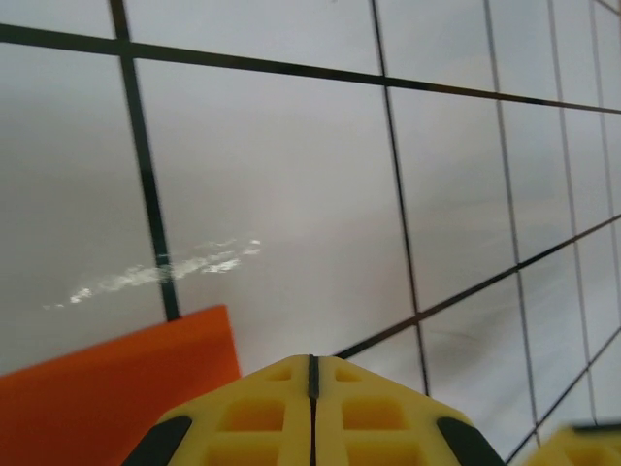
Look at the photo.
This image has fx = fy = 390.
sideways and up-down gripper shift to the paper seen at (108, 387) ... 49 mm left, 0 mm down
